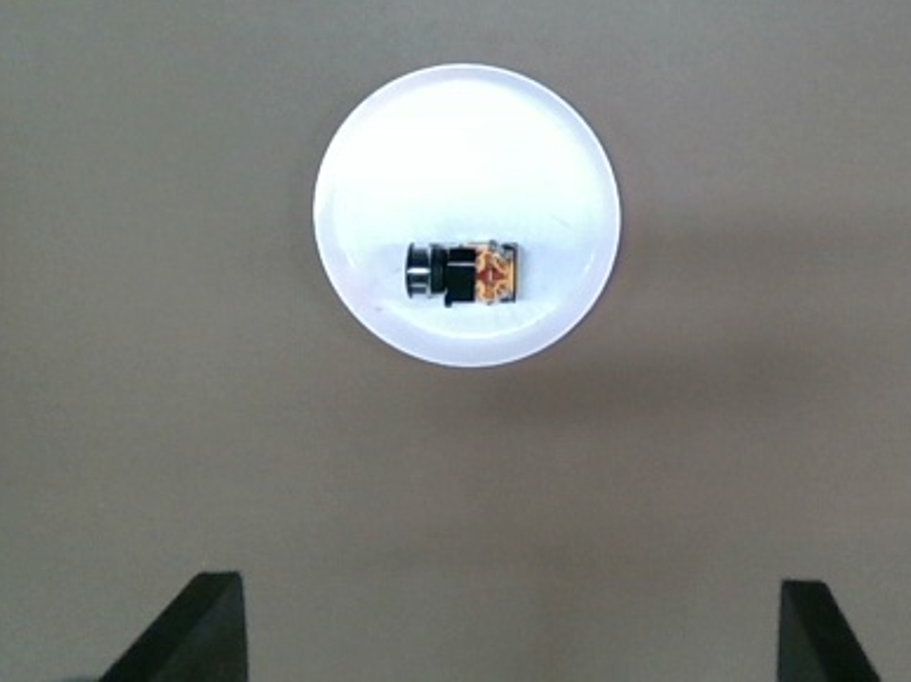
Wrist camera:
Q: gripper to the switch located at x=462, y=273 move?? left right up down fwd back
A: 5.6 centimeters left, 1.4 centimeters up, 38.5 centimeters forward
